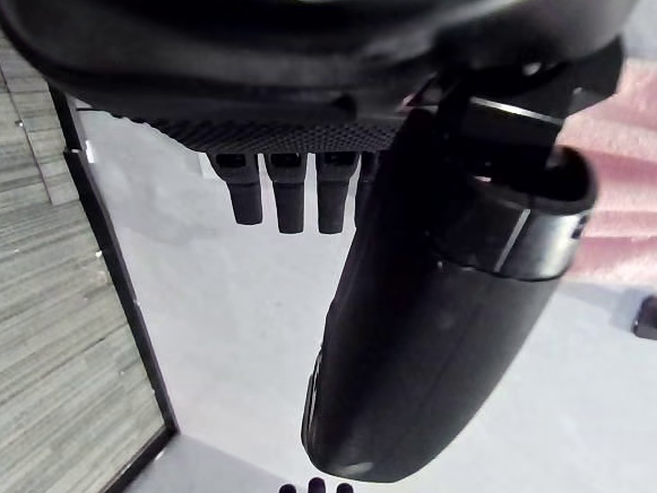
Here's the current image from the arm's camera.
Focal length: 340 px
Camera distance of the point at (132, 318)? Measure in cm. Approx. 93.8 cm.
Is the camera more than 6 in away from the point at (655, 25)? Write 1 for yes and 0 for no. 1
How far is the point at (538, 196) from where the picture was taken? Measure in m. Approx. 0.052 m.
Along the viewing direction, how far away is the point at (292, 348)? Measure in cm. Approx. 73.2 cm.
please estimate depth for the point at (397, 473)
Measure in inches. Approx. 3.3 in.
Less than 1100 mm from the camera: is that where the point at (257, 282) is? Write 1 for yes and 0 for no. 1
